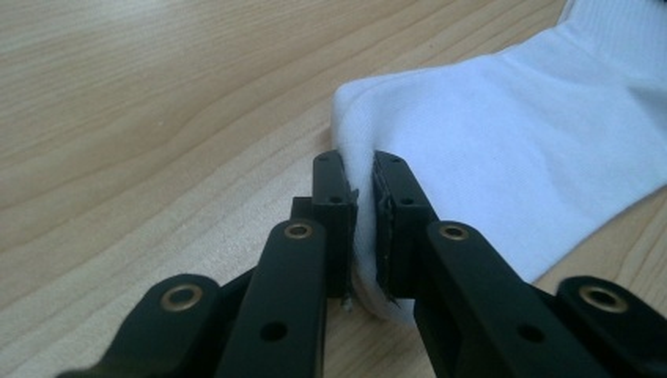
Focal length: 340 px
What distance is the sock at column 486, row 148 from the camera at? (Unit: cm)

12.4 cm.

How far away from the viewer does the point at column 584, row 257 sit? (Unit: cm)

12.2 cm.

Report the point-to-point distance between the sock at column 486, row 148 and the point at column 88, row 213. (Unit: cm)

13.3 cm.

What distance separates the point at column 606, row 153 from the camera? (Unit: cm)

13.8 cm.

Could you estimate how far the point at column 93, row 295 is from the camera? (Unit: cm)

9.4 cm.

